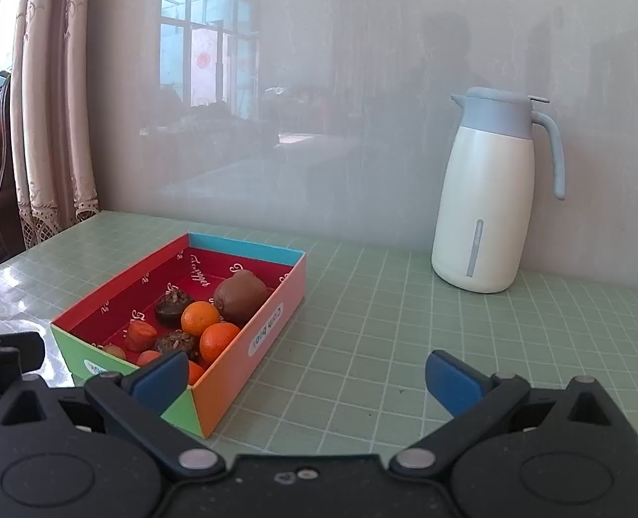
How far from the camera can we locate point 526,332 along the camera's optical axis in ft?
1.228

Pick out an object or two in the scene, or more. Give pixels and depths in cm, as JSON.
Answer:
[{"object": "kiwi", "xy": [240, 299], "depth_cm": 36.1}, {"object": "white thermos jug", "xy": [488, 193], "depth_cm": 40.7}]

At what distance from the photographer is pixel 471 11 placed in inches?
16.56

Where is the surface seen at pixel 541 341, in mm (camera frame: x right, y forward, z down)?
(254, 358, 92)

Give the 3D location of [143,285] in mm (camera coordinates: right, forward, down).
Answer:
(-196, 379, 29)

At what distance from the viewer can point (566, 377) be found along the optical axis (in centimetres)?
30.3

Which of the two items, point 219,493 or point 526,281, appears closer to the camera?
point 219,493

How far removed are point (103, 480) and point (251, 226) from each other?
0.635 metres

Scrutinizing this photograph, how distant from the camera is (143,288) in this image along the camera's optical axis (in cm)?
38.0

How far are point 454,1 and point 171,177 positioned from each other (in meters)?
0.595

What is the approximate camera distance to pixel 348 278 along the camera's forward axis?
48.3 cm

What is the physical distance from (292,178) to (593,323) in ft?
1.686

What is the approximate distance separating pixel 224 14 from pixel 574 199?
65.6 cm

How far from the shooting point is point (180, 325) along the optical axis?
13.91 inches

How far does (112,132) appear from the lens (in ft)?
2.225

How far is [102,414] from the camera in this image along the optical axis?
2.68 inches

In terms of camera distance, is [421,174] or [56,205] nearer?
[421,174]

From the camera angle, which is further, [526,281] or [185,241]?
[526,281]
